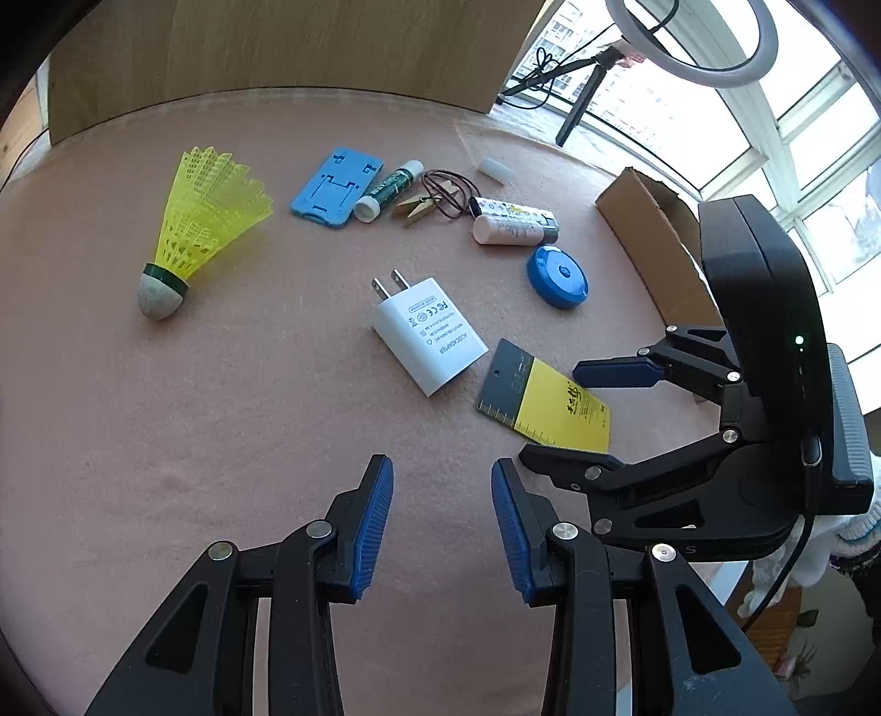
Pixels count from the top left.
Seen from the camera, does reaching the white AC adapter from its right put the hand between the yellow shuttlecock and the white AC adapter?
no

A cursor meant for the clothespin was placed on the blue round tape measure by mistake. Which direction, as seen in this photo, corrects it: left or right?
left

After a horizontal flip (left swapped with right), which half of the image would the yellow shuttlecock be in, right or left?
right

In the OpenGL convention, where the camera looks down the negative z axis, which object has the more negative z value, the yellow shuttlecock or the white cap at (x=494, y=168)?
the white cap

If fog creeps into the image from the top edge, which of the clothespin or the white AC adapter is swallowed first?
the clothespin

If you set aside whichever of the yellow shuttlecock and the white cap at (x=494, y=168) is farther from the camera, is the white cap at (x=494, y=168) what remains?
no

